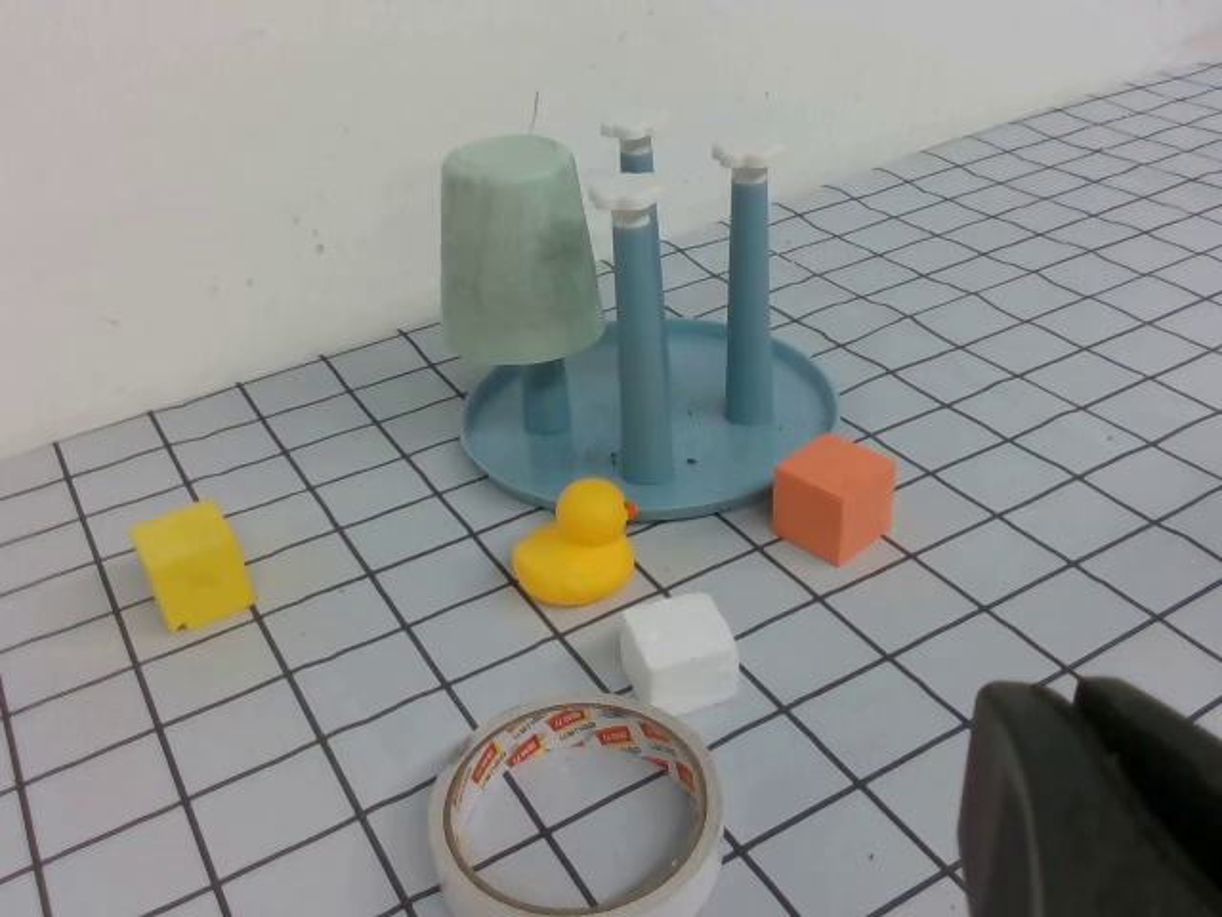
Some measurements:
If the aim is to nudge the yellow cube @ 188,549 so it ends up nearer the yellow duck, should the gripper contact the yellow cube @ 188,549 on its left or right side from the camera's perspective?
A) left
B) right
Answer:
A)
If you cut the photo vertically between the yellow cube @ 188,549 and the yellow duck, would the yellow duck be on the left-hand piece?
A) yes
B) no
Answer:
B)
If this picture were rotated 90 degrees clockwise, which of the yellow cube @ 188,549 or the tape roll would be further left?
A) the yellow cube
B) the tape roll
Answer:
B)
